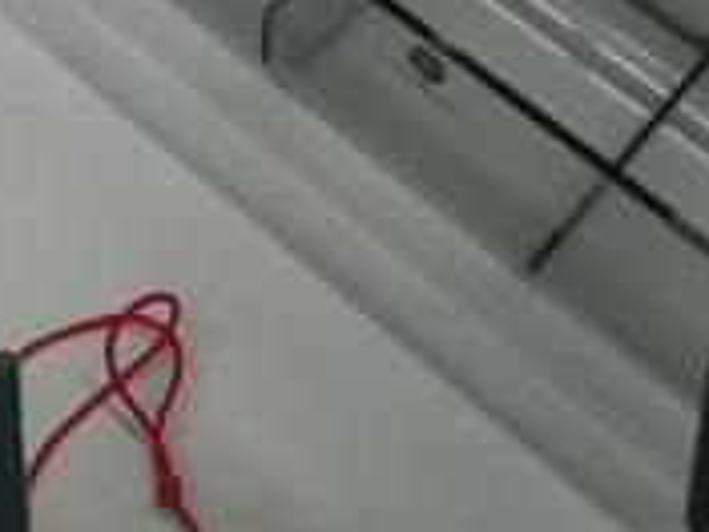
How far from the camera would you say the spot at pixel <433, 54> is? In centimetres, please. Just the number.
12.6
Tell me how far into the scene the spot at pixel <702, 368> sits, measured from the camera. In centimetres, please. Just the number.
14.3
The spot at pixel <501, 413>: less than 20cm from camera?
yes
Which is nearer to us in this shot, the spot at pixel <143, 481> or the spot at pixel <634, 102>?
spot at pixel <143, 481>
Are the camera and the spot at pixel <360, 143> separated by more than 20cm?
no
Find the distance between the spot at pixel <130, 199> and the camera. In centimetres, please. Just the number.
15.7
